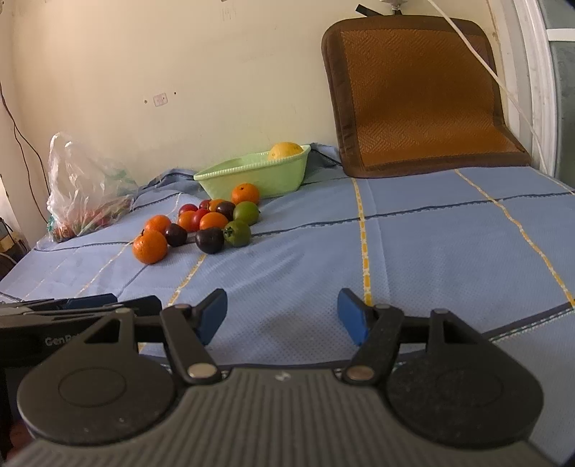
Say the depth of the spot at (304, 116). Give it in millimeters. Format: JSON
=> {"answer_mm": 460}
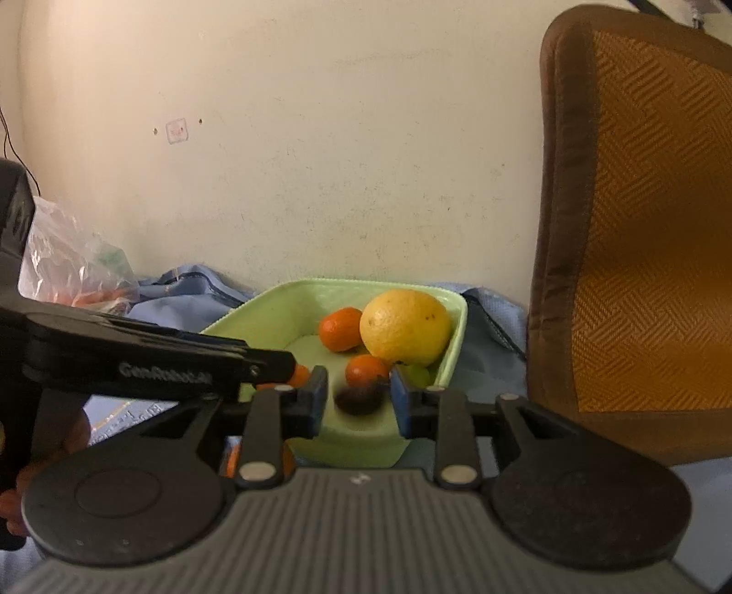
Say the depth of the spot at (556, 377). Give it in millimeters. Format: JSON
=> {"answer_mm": 205}
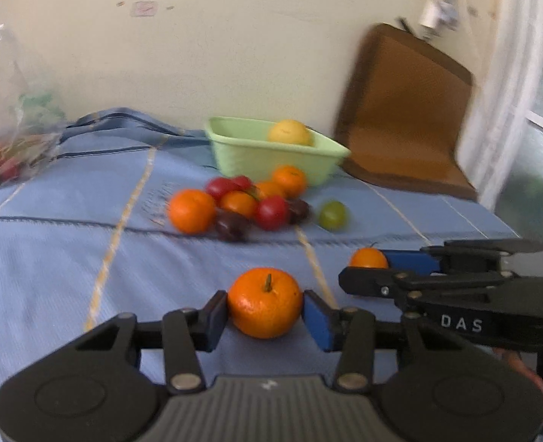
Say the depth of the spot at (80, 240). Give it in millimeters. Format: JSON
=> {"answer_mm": 179}
